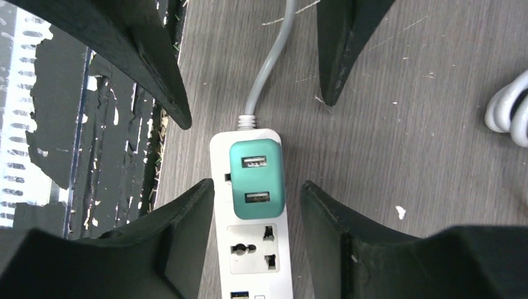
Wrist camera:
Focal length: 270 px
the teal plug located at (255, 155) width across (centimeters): 2.6
